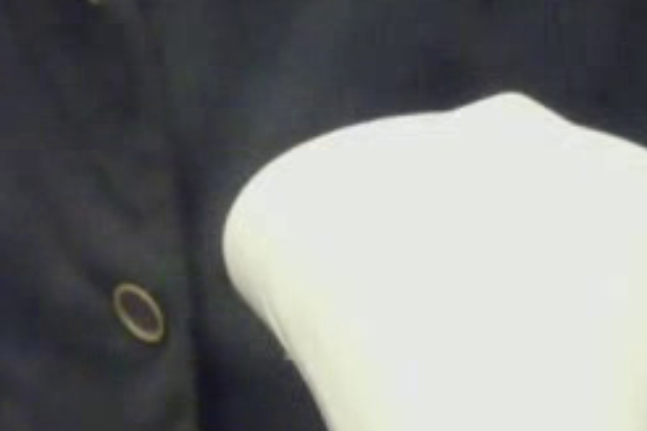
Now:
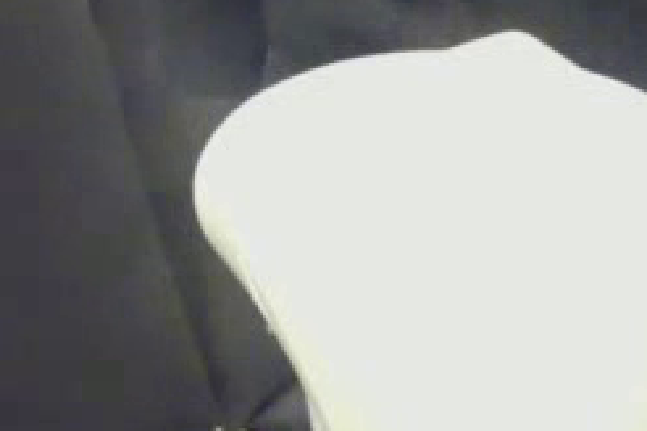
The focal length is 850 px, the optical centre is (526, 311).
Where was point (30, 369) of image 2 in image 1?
out of view
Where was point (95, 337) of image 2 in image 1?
out of view
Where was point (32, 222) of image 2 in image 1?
out of view
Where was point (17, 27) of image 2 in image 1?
out of view
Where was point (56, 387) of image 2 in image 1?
out of view
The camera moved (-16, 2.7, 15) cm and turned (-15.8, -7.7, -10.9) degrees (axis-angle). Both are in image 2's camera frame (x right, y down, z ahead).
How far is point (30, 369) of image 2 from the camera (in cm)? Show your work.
In image 1: out of view, so can't triangulate
Depth ≈ 80.3 cm
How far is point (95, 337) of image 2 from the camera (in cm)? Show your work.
In image 1: out of view, so can't triangulate
Depth ≈ 86.5 cm
